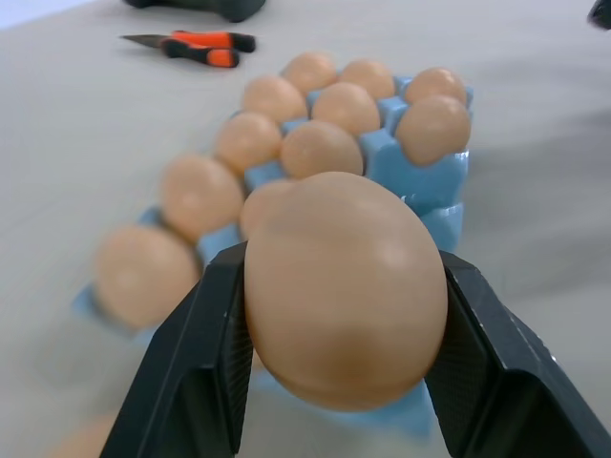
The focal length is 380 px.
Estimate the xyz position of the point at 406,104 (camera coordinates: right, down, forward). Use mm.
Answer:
(55, -69, 205)

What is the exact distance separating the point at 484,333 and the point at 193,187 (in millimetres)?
127

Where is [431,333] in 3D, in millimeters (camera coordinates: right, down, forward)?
(23, 19, 69)

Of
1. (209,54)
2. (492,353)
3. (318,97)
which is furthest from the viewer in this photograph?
(209,54)

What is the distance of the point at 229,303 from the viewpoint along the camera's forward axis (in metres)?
0.068

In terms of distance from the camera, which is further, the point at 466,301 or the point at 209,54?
the point at 209,54

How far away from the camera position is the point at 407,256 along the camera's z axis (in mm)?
70

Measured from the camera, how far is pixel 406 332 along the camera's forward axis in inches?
2.60

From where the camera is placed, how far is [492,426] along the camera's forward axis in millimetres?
62

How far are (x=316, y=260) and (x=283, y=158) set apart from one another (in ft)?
0.394

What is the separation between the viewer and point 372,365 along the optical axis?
0.066 meters

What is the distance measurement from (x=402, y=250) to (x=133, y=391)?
0.168 ft

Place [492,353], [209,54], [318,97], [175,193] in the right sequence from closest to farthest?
[492,353] < [175,193] < [318,97] < [209,54]

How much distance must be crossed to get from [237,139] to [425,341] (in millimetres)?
144

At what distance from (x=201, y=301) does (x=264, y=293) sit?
0.038ft

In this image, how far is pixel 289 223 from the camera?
0.075 m

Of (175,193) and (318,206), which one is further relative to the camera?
(175,193)

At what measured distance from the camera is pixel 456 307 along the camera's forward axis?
2.72 inches

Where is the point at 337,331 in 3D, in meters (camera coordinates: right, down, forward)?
(0.006, 0.018, 0.066)

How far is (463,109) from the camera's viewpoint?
178 mm

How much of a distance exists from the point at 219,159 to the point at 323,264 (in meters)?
0.134

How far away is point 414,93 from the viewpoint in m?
0.211

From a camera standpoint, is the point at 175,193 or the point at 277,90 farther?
the point at 277,90
